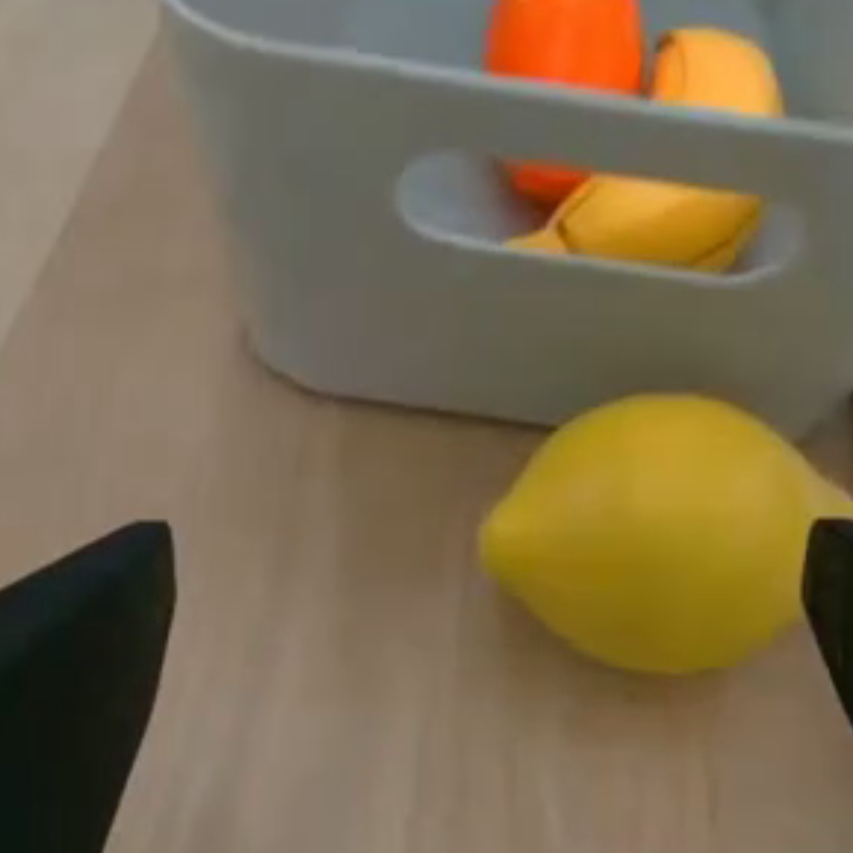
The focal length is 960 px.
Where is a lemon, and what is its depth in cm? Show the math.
Position in the image: (662, 503)
Edge pixels: (546, 443), (787, 624)
Size in pixels = √((787 − 546)² + (624 − 443)²) = 301 px
Real size ≈ 4.3 cm
Distance = focal length × real size / size in pixels = 960 × 4.3 / 301 = 13.7 cm
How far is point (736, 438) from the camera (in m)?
0.138
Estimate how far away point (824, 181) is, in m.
0.123
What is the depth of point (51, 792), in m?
0.078
